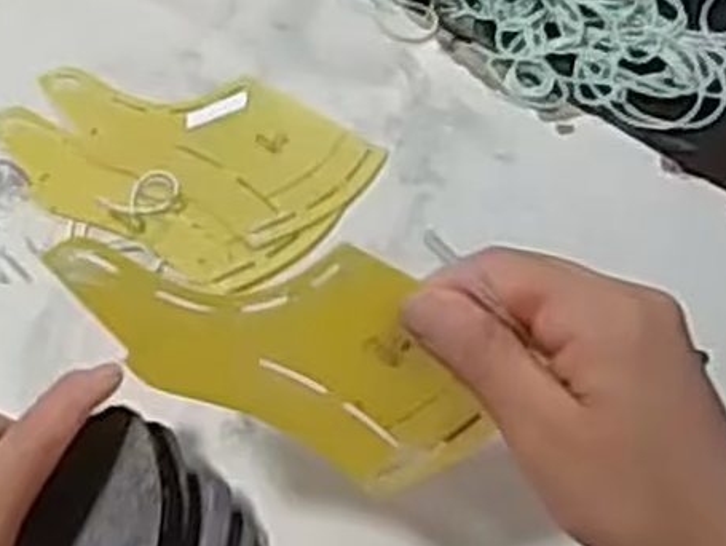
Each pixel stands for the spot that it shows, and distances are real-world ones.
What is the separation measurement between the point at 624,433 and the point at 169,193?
9.83 inches

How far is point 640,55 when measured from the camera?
576 millimetres

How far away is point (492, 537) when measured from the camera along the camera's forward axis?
18.50 inches

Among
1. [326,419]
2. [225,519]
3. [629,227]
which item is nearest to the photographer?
[326,419]

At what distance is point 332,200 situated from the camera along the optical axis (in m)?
0.54

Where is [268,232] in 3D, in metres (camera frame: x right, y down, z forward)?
(-0.040, -0.017, 0.528)

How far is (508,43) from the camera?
0.58 meters

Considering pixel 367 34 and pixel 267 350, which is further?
pixel 367 34

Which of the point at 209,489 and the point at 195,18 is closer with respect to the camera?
the point at 209,489

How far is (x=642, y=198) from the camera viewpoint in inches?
21.35

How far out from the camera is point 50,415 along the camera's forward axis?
414 millimetres

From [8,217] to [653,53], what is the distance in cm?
29.5

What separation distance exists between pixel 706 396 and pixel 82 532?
21.3 centimetres

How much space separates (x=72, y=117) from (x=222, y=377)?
0.21 m

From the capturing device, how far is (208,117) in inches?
21.85

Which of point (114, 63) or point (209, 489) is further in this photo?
point (114, 63)

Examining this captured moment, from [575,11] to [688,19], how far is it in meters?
0.05

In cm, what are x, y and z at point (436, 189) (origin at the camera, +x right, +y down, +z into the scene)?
(3.1, -3.6, 54.3)

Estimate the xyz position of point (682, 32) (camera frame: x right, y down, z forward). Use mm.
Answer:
(145, -110, 584)

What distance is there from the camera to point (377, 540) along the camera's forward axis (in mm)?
471

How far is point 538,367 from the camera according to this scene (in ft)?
1.21

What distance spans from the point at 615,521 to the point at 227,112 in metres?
0.28

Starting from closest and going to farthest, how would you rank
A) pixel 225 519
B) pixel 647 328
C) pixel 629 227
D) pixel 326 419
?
1. pixel 647 328
2. pixel 326 419
3. pixel 225 519
4. pixel 629 227
